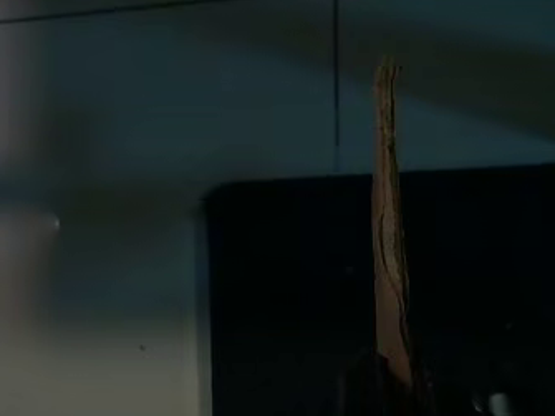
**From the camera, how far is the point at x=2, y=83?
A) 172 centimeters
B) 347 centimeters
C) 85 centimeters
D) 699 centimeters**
C

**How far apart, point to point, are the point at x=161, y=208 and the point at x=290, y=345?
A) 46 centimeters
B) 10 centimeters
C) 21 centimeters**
C

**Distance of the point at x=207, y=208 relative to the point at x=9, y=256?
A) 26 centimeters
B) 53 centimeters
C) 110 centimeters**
A

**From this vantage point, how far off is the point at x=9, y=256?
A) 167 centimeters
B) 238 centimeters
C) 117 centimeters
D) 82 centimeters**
D

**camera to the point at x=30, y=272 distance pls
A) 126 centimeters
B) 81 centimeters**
B

